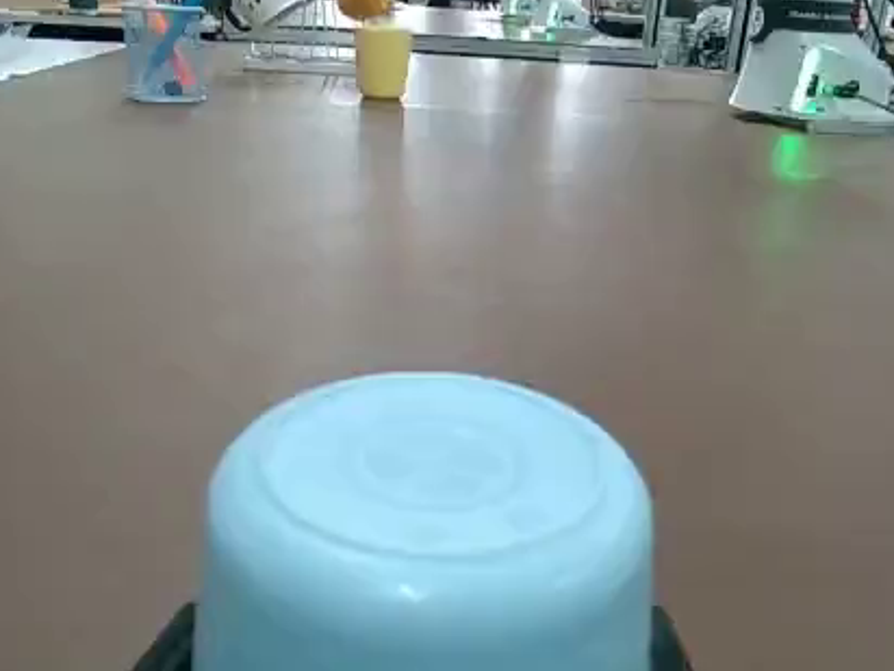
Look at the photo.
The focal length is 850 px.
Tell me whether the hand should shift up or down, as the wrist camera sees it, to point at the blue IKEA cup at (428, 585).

Up.

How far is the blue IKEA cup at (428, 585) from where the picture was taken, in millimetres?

92 millimetres.

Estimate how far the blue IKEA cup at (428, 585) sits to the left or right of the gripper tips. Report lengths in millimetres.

Right: 4 millimetres.

